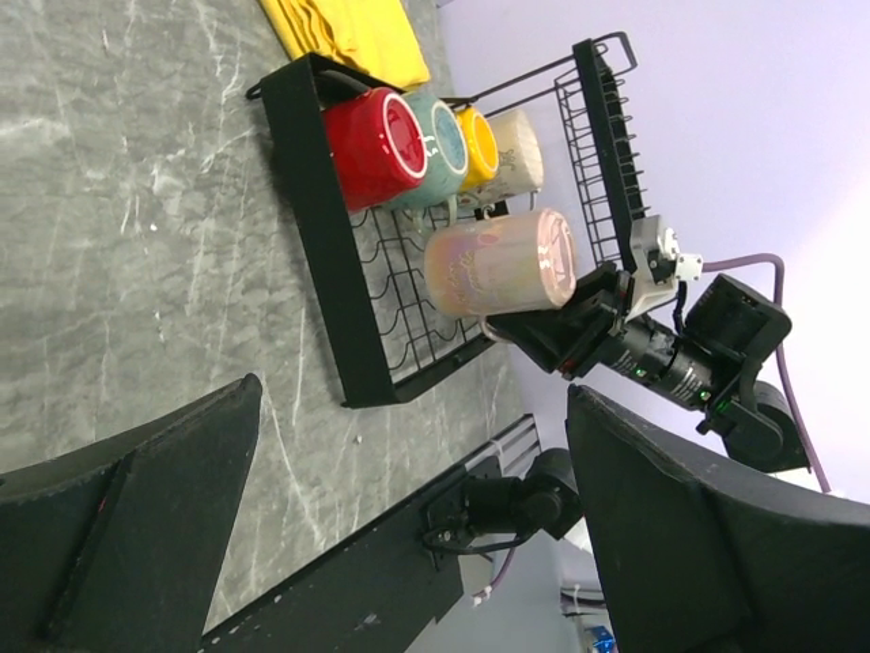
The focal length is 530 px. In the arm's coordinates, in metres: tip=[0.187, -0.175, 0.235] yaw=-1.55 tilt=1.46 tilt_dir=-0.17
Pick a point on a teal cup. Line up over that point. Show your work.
Teal cup: pixel (442, 135)
Spot straight below the gripper: (12, 468)
Offset right in the picture ≈ 0.197 m
Offset up in the picture ≈ 0.334 m
Picture right, in the arm's axes = (cos(yaw), sin(yaw)) = (cos(-1.55), sin(-1.55)) = (0.021, -1.000)
Picture up, in the arm's axes = (-sin(yaw), cos(yaw)) = (1.000, 0.021)
Move = offset right × picture right + offset up × picture up = 0.197 × (0.021, -1.000) + 0.334 × (1.000, 0.021) = (0.338, -0.190) m
Goal = tip + move = (0.187, -0.175) + (0.338, -0.190) = (0.525, -0.365) m
Length of the move = √(0.338² + (-0.190)²) = 0.388 m
Lined up before the move (within 0.02 m)? 0.388 ≥ 0.02, so no
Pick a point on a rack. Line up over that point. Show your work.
Rack: pixel (397, 347)
Spot straight below the gripper: (12, 468)
Offset right in the picture ≈ 0.285 m
Offset up in the picture ≈ 0.173 m
Picture right, in the arm's axes = (cos(yaw), sin(yaw)) = (cos(-1.55), sin(-1.55)) = (0.021, -1.000)
Picture up, in the arm's axes = (-sin(yaw), cos(yaw)) = (1.000, 0.021)
Move = offset right × picture right + offset up × picture up = 0.285 × (0.021, -1.000) + 0.173 × (1.000, 0.021) = (0.179, -0.281) m
Goal = tip + move = (0.187, -0.175) + (0.179, -0.281) = (0.366, -0.456) m
Length of the move = √(0.179² + (-0.281)²) = 0.333 m
Lined up before the move (within 0.02 m)? 0.333 ≥ 0.02, so no
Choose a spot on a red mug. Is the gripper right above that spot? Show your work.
Red mug: pixel (373, 129)
Spot straight below the gripper: (12, 468)
Offset right in the picture ≈ 0.105 m
Offset up in the picture ≈ 0.260 m
Picture right, in the arm's axes = (cos(yaw), sin(yaw)) = (cos(-1.55), sin(-1.55)) = (0.021, -1.000)
Picture up, in the arm's axes = (-sin(yaw), cos(yaw)) = (1.000, 0.021)
Move = offset right × picture right + offset up × picture up = 0.105 × (0.021, -1.000) + 0.260 × (1.000, 0.021) = (0.262, -0.100) m
Goal = tip + move = (0.187, -0.175) + (0.262, -0.100) = (0.449, -0.275) m
Length of the move = √(0.262² + (-0.100)²) = 0.280 m
Lined up (within 0.02 m)? 0.280 ≥ 0.02, so no
